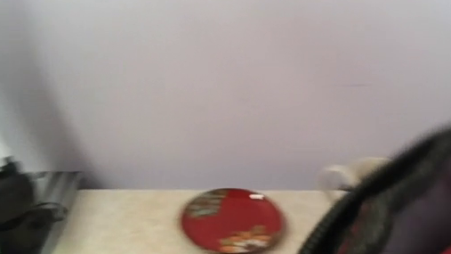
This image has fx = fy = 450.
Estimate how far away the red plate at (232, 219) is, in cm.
69.2
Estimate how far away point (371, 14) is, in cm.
68.1
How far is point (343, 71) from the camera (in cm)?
73.3
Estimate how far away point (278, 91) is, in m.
0.74
